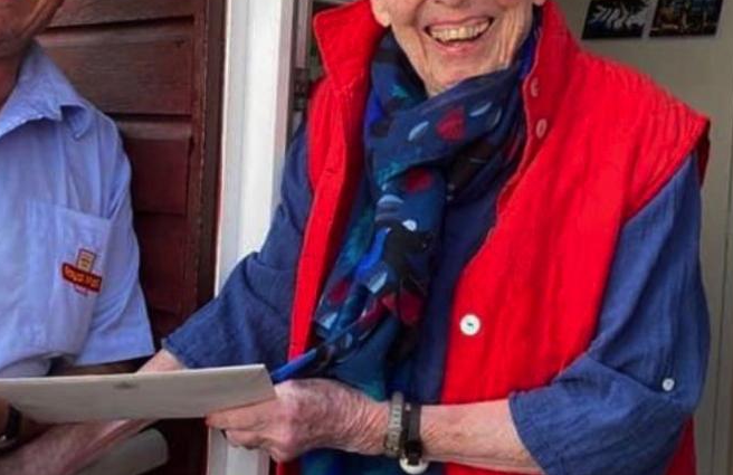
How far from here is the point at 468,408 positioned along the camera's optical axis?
3.84ft

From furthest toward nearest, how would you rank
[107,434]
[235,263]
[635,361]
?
[235,263] > [107,434] > [635,361]

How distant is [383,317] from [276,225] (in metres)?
0.27

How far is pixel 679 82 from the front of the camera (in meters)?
3.79

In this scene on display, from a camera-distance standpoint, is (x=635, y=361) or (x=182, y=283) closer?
(x=635, y=361)

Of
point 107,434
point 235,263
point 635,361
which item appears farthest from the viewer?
point 235,263

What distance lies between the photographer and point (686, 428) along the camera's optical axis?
121cm

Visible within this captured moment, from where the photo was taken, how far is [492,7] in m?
1.23

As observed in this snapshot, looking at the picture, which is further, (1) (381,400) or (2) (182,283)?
(2) (182,283)

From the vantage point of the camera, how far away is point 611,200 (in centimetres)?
116

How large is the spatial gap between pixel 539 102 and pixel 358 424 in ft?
1.33

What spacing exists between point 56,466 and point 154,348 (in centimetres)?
34

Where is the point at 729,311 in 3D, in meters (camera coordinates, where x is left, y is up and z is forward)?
(-1.20, -0.25, 3.71)

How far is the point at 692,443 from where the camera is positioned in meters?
1.25

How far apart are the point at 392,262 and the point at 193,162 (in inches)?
21.1

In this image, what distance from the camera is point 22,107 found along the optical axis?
1.36 m

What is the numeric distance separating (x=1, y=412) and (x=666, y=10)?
10.4 feet

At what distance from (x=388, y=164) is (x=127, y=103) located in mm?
655

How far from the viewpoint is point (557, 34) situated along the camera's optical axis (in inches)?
48.5

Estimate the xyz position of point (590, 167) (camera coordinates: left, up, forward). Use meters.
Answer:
(-0.24, 0.08, 1.18)

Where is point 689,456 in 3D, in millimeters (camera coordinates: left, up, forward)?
(-366, -250, 1263)

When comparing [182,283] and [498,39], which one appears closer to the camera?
[498,39]

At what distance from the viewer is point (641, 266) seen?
1.15m
